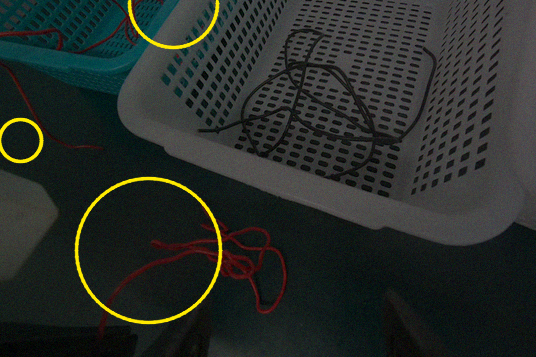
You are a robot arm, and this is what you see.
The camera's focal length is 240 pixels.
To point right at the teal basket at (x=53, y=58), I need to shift 8 in to the left and 3 in up.
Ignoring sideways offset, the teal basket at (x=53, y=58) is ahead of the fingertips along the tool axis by 6 in.
